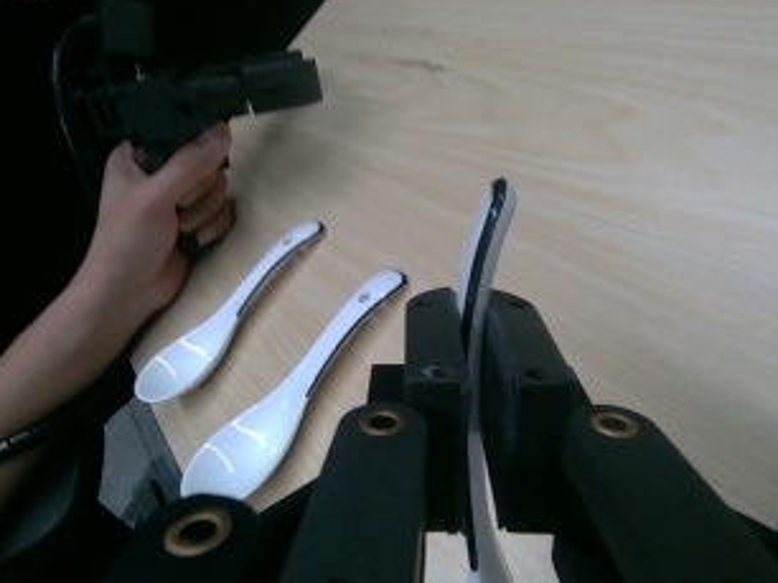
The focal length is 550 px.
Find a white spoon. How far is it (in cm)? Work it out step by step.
Position in the image: (179, 367)
Edge pixels: (145, 401), (321, 225)
Size in pixels = √((321 − 145)² + (401 − 225)²) = 249 px
Real size ≈ 13.1 cm
Distance = focal length × real size / size in pixels = 550 × 13.1 / 249 = 28.9 cm
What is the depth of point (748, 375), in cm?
15.9
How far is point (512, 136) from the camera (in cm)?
26.2
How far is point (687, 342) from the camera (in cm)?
17.3
